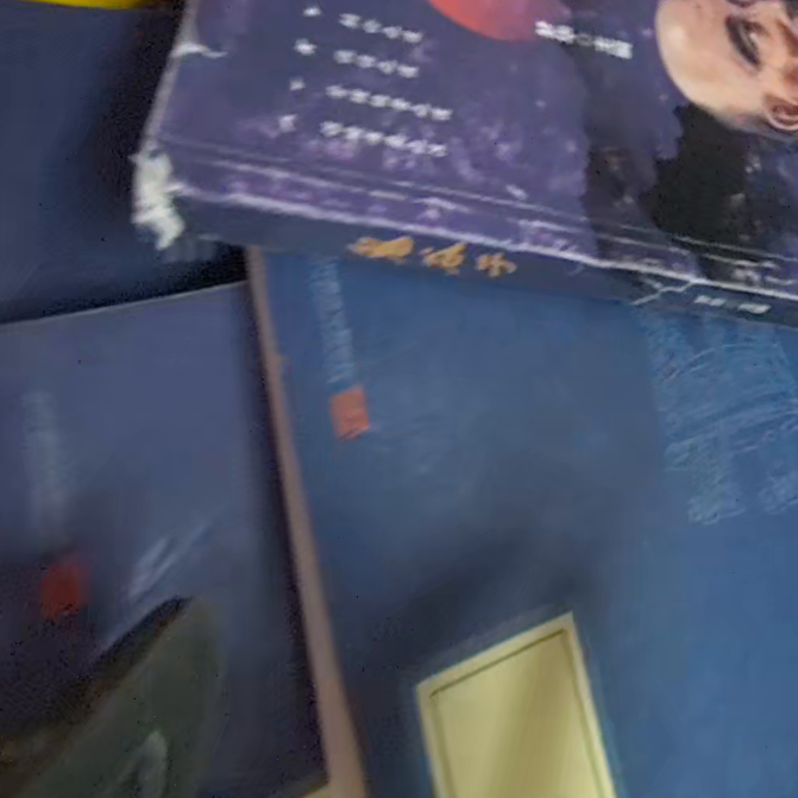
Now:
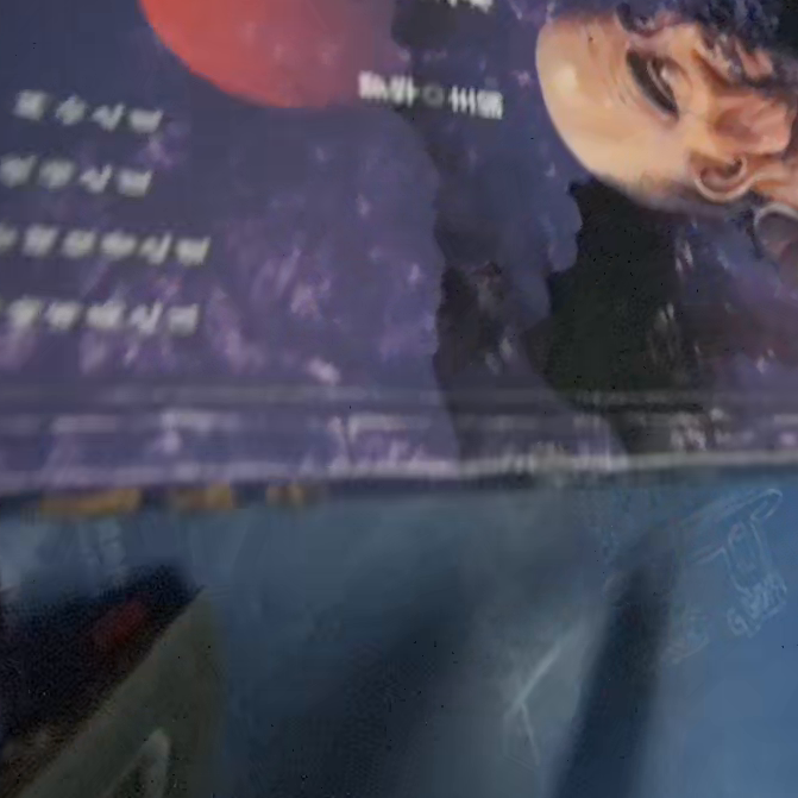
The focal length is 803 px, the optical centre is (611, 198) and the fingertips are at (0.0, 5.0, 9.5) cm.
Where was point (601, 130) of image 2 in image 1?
[699, 72]
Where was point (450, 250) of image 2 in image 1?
[593, 136]
